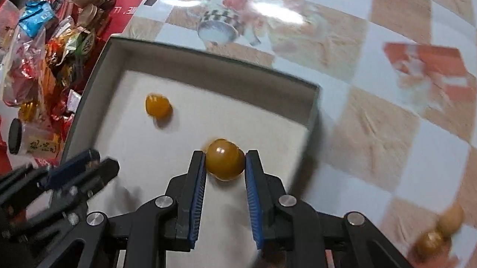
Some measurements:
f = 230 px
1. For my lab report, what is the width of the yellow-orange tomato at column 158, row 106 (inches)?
The breadth of the yellow-orange tomato at column 158, row 106 is about 0.9in.
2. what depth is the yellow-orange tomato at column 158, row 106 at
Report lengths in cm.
The yellow-orange tomato at column 158, row 106 appears at a camera distance of 18.8cm.
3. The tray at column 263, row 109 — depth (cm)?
In camera coordinates, the tray at column 263, row 109 has a depth of 17.3cm.
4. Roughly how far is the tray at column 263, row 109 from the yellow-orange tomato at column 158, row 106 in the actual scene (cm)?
Straight-line distance, the tray at column 263, row 109 to the yellow-orange tomato at column 158, row 106: 8.7cm.
